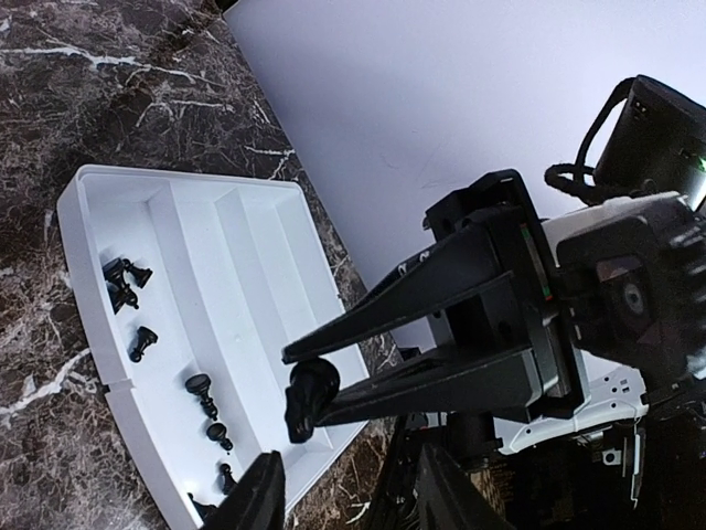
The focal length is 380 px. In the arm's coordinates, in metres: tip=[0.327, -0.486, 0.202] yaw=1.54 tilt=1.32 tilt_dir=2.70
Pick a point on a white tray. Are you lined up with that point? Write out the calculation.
White tray: at (241, 284)
Where the gripper would land, going straight down: (352, 467)
Error right in the picture ≈ 0.088 m (measured in the arm's xy plane; from this camera angle, the point appears left of the landing spot)
Error up in the picture ≈ 0.186 m
Picture right, in the arm's axes = (cos(yaw), sin(yaw)) = (cos(1.54), sin(1.54)) = (0.031, 1.000)
Picture up, in the arm's axes = (-sin(yaw), cos(yaw)) = (-1.000, 0.031)
Move = error right × picture right + error up × picture up = 0.088 × (0.031, 1.000) + 0.186 × (-1.000, 0.031) = (-0.183, 0.094) m
New position = tip + move = (0.327, -0.486) + (-0.183, 0.094) = (0.144, -0.392) m
Length of the move = √((-0.183)² + 0.094²) = 0.206 m
Lined up (within 0.02 m)? 0.206 ≥ 0.02, so no
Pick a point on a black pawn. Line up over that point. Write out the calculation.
Black pawn: at (196, 385)
Where the gripper would land, going straight down: (352, 467)
Error right in the picture ≈ 0.058 m (measured in the arm's xy plane; from this camera angle, the point appears left of the landing spot)
Error up in the picture ≈ 0.074 m
Picture right, in the arm's axes = (cos(yaw), sin(yaw)) = (cos(1.54), sin(1.54)) = (0.031, 1.000)
Picture up, in the arm's axes = (-sin(yaw), cos(yaw)) = (-1.000, 0.031)
Move = error right × picture right + error up × picture up = 0.058 × (0.031, 1.000) + 0.074 × (-1.000, 0.031) = (-0.072, 0.060) m
New position = tip + move = (0.327, -0.486) + (-0.072, 0.060) = (0.255, -0.426) m
Length of the move = √((-0.072)² + 0.060²) = 0.094 m
Already lined up (within 0.02 m)? 0.094 ≥ 0.02, so no
